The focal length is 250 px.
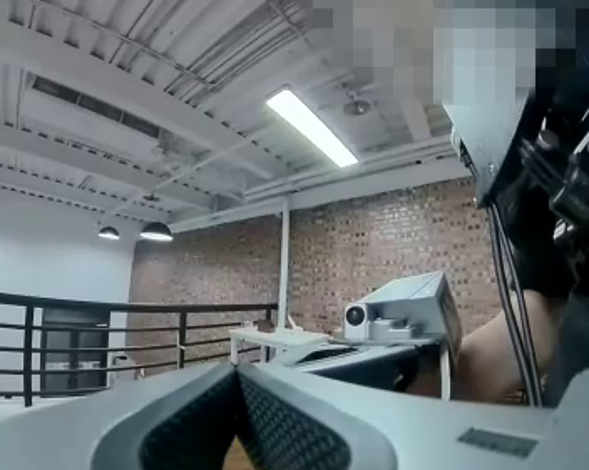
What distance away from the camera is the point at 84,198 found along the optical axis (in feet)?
15.28

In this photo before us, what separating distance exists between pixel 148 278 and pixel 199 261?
68.21 inches

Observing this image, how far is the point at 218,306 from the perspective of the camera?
135.77 inches

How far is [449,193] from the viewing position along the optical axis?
12.538 feet

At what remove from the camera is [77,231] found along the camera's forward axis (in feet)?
16.11

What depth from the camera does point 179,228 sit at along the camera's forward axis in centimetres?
644.4

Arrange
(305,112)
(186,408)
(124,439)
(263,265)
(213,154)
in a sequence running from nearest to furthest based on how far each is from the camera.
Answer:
(124,439) < (186,408) < (305,112) < (213,154) < (263,265)

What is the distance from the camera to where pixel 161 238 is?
4480mm

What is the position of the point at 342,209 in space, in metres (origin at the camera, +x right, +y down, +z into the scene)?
(0.857, -0.446, 4.587)

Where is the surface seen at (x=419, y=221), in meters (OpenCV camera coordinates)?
(1.986, -0.208, 3.980)

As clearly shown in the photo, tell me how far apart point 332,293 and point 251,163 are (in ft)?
8.58

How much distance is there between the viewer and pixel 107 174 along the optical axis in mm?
3707

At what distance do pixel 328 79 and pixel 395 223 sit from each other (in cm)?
244.2

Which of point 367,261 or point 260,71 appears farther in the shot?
point 367,261

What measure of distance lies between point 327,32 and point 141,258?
22.087 feet

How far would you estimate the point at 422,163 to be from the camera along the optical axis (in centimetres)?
402.0

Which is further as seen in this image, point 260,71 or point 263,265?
point 263,265

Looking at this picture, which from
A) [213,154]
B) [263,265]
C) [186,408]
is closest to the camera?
[186,408]

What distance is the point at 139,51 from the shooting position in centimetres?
204.4

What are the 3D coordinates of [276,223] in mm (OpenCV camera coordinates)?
(-350, -240, 5165)

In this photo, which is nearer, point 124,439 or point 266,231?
point 124,439

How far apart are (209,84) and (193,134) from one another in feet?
2.28

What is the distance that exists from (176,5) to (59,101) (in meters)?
1.75
